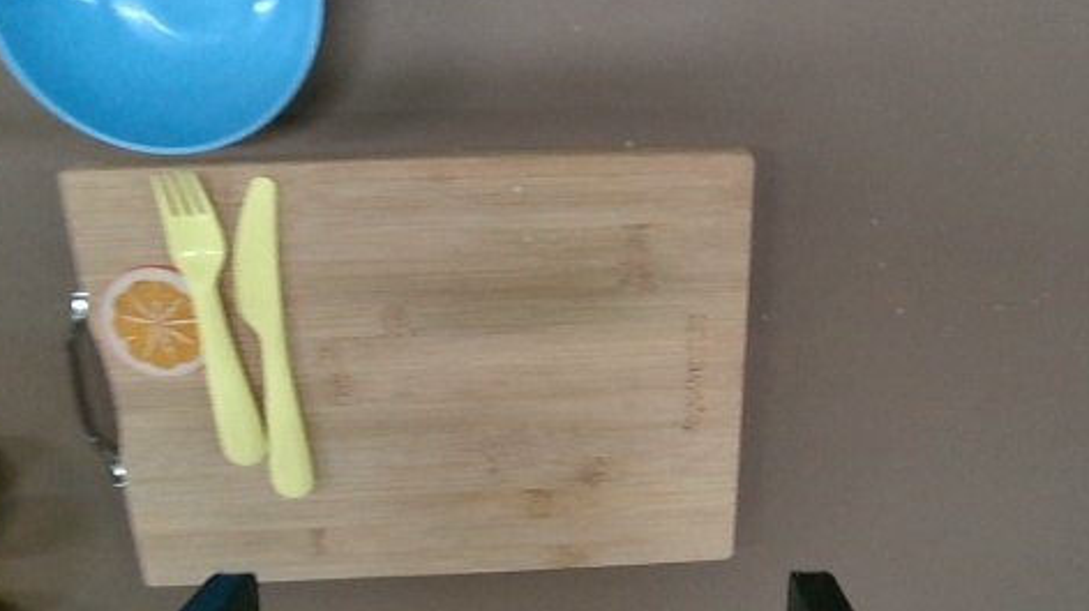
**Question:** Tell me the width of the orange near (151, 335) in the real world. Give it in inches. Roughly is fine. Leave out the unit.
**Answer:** 2

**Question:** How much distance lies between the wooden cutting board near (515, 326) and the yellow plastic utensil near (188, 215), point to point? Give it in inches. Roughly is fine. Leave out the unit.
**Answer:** 7

